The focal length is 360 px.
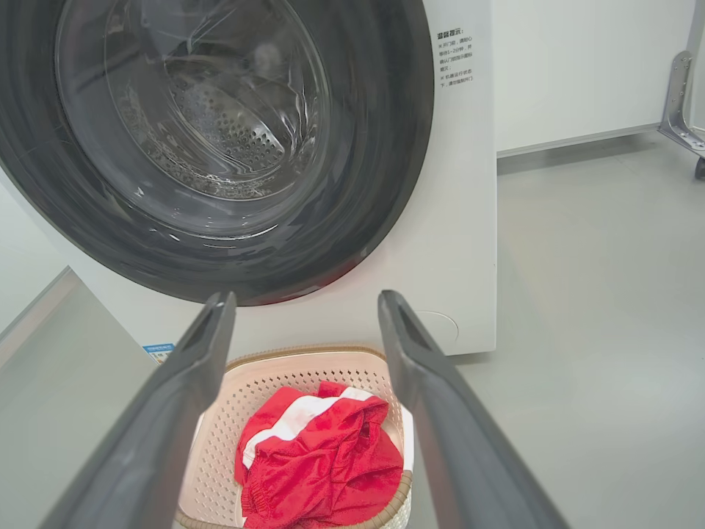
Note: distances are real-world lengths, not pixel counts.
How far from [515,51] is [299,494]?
3.187ft

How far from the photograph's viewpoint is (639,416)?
1.572 feet

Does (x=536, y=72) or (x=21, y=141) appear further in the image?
(x=536, y=72)

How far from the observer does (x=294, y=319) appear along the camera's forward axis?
21.59 inches

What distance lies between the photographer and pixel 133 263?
1.553 ft

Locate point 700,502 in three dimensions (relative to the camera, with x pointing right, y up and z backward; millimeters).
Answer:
(379, -258, -387)

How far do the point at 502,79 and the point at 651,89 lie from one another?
350mm

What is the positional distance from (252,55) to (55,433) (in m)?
0.81

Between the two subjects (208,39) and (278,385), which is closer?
(208,39)

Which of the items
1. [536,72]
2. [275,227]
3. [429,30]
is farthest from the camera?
[536,72]

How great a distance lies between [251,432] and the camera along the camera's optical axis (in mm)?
516

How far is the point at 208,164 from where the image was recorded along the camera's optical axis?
18.22 inches

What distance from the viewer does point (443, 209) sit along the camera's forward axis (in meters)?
0.44

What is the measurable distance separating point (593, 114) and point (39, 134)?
110.7 centimetres

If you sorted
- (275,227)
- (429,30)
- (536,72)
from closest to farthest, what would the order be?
(429,30), (275,227), (536,72)

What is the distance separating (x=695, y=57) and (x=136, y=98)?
114.5 cm

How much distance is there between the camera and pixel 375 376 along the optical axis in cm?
50.7

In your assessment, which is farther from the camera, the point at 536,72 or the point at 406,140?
the point at 536,72

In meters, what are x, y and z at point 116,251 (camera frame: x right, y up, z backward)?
(-0.319, 0.018, -0.466)

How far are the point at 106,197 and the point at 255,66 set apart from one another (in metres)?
0.25

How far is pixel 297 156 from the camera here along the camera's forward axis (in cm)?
44.4

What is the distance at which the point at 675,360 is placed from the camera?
53.0 centimetres

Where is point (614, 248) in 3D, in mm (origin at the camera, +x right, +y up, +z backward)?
(506, 29, -746)
